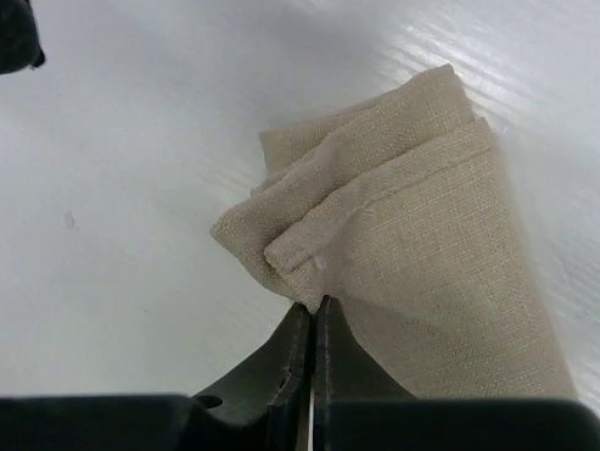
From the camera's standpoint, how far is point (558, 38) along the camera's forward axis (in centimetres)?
14.3

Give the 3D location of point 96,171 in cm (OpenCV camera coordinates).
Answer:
(-8.7, -2.3, 21.3)

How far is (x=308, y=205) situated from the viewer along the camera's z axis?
15.1cm

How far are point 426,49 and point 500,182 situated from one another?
50 mm

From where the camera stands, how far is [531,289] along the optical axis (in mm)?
145

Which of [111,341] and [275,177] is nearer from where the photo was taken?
[275,177]

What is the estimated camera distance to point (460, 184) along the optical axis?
0.15 metres

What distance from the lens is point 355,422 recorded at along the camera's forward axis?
0.105 ft

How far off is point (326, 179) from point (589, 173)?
82mm

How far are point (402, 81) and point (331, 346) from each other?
9.9cm

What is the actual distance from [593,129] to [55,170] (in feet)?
0.70

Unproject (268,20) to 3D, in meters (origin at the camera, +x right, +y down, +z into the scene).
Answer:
(-0.011, -0.073, 0.176)

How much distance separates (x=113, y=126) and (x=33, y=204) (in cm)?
5.9

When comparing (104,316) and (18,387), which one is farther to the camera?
(18,387)

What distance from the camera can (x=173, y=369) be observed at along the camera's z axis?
0.21 m

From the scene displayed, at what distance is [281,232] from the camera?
5.72 inches

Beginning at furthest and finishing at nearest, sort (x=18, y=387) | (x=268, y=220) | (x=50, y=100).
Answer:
(x=18, y=387), (x=50, y=100), (x=268, y=220)

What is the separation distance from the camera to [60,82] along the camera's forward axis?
0.21m

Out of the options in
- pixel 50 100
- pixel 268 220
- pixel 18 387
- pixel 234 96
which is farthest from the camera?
pixel 18 387

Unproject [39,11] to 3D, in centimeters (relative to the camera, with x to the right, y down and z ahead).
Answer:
(-10.9, -9.0, 21.3)

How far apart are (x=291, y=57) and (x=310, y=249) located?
0.240 ft

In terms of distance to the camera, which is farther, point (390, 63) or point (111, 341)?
point (111, 341)

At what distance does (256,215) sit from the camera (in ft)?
0.46
